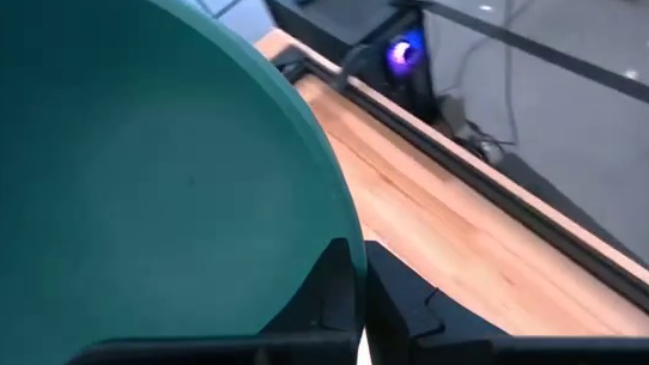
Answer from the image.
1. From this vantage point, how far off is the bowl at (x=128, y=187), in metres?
Estimated at 0.132 m.
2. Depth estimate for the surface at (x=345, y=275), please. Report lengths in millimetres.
About 80 mm from the camera.
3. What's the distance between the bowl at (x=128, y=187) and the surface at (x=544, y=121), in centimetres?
Close to 175.3 cm.
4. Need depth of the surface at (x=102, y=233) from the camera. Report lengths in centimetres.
Looks like 13.8 cm.
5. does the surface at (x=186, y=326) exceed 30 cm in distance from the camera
no
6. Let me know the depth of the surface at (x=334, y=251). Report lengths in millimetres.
Its depth is about 94 mm.
